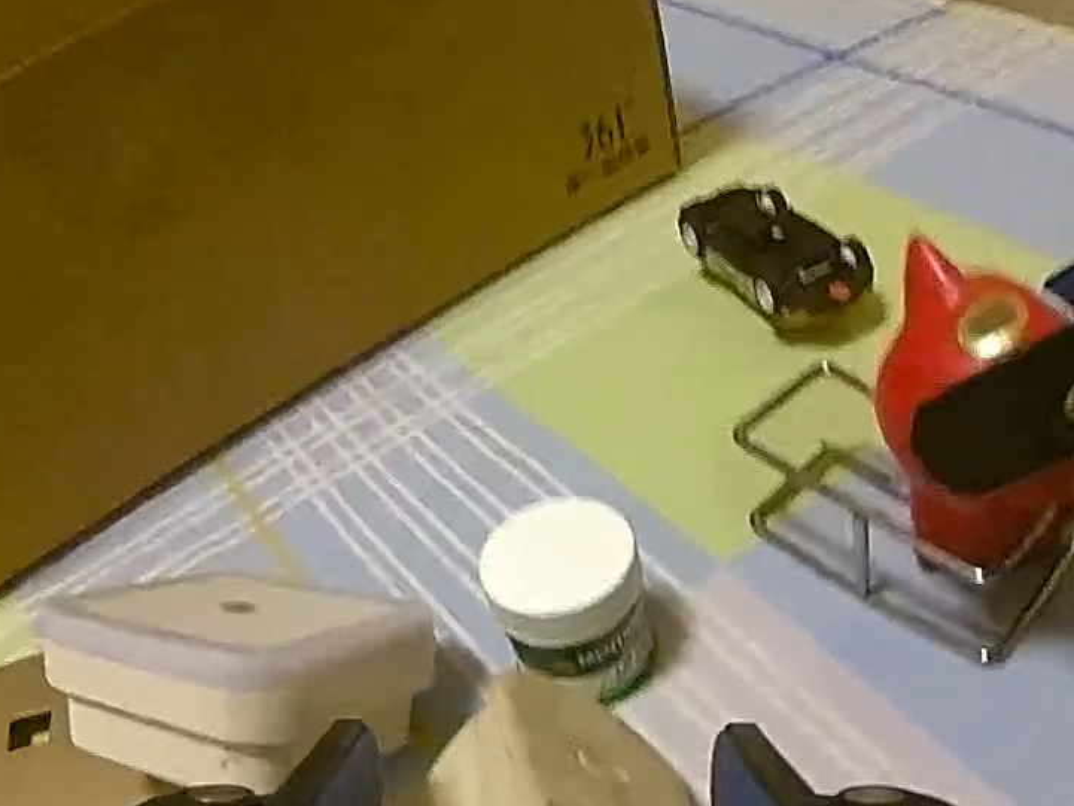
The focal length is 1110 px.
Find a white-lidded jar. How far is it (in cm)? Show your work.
Position in the image: (563, 562)
Edges: (497, 616), (644, 586)
Span in the image = √((644 - 497)² + (616 - 586)²) = 150 px
Actual span ≈ 2.9 cm
Distance = focal length · actual span / span in the image = 1110 · 2.9 / 150 = 21.5 cm
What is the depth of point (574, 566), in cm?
21.1
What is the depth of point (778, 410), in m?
0.281
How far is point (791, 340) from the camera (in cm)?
30.0
